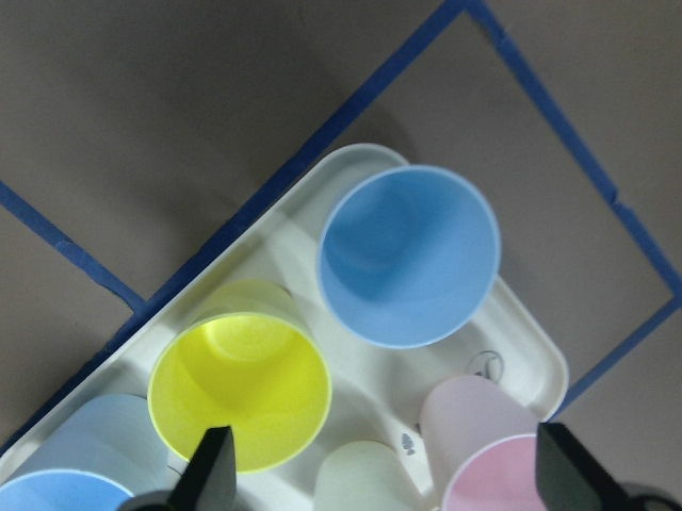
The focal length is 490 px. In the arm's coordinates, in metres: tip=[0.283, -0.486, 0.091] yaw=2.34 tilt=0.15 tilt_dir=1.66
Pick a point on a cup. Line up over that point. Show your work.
Cup: pixel (245, 369)
Where the gripper would land: (344, 321)
Gap right in the image ~ -0.053 m
Gap up in the image ~ -0.021 m
Image right, in the arm's axes = (cos(yaw), sin(yaw)) = (cos(2.34), sin(2.34)) = (-0.696, 0.718)
Image up, in the arm's axes = (-sin(yaw), cos(yaw)) = (-0.718, -0.696)
Move = gap right * image right + gap up * image up = -0.053 * (-0.696, 0.718) + (-0.021) * (-0.718, -0.696) = (0.052, -0.023) m
Goal = tip + move = (0.283, -0.486) + (0.052, -0.023) = (0.335, -0.509) m
Distance to move = sqrt(0.052**2 + (-0.023)**2) = 0.057 m
Lined up before the move (within 0.02 m)? 0.057 >= 0.02, so no
